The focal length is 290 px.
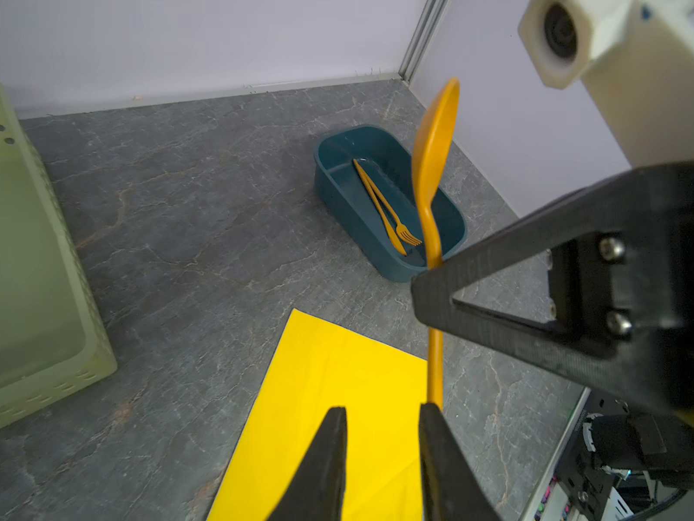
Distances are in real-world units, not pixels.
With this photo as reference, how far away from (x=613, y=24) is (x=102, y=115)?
21.70 inches

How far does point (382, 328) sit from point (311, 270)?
122mm

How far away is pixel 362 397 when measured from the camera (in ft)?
1.14

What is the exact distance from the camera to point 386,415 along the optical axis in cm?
34.6

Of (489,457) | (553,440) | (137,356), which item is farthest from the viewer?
(553,440)

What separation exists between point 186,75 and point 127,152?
165 millimetres

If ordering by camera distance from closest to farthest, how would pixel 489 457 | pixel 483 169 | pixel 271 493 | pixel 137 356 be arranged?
1. pixel 271 493
2. pixel 137 356
3. pixel 489 457
4. pixel 483 169

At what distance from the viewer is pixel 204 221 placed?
15.77 inches

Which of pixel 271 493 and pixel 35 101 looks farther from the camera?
pixel 35 101

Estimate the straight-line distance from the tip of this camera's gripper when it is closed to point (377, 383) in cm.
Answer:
28.3

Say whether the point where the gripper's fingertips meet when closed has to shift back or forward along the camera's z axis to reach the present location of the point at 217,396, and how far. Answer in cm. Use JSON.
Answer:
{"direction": "forward", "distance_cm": 22.2}

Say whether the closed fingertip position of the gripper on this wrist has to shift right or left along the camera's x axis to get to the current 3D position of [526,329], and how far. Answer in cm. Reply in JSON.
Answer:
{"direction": "right", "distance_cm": 5.1}

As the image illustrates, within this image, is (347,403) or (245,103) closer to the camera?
(347,403)

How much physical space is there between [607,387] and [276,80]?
0.65 m

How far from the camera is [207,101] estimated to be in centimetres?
49.9

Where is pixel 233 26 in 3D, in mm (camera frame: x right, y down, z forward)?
(-175, -343, 477)

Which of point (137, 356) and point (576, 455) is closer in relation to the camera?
point (137, 356)

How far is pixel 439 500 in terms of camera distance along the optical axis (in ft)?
0.20

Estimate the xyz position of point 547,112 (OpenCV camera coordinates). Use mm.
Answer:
(399, -275, 538)

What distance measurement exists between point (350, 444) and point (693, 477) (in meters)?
0.37

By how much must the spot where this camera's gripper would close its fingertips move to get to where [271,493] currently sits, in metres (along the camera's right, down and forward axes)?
(-0.079, 0.156, 0.195)

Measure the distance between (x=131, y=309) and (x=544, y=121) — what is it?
725 millimetres

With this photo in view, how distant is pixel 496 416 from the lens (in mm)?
383

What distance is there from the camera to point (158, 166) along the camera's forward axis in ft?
1.38

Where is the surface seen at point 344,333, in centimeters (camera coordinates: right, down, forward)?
(-0.1, 8.7, 37.8)

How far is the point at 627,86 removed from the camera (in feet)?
0.30

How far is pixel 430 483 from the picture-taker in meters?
0.07
